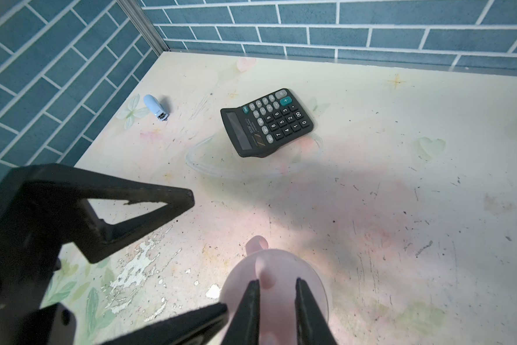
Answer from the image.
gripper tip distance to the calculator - 12.0 inches
